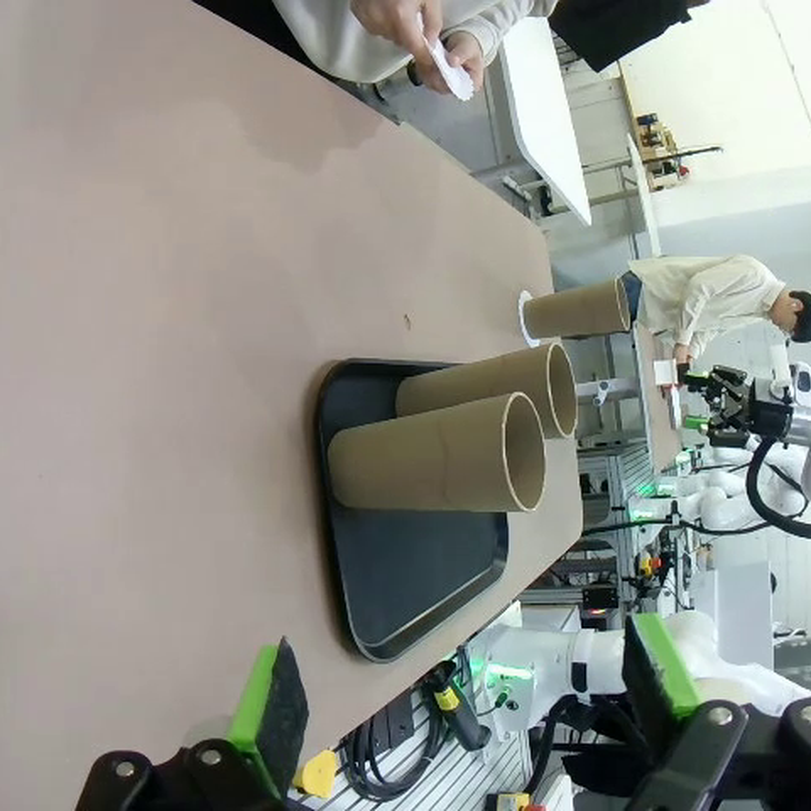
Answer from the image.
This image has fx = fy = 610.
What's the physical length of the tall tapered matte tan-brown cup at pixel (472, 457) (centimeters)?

16.9

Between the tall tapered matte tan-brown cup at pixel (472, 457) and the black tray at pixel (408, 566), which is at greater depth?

black tray

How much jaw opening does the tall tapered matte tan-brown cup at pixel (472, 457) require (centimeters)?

7.1

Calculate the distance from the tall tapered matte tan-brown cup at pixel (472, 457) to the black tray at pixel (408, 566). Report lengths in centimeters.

20.8

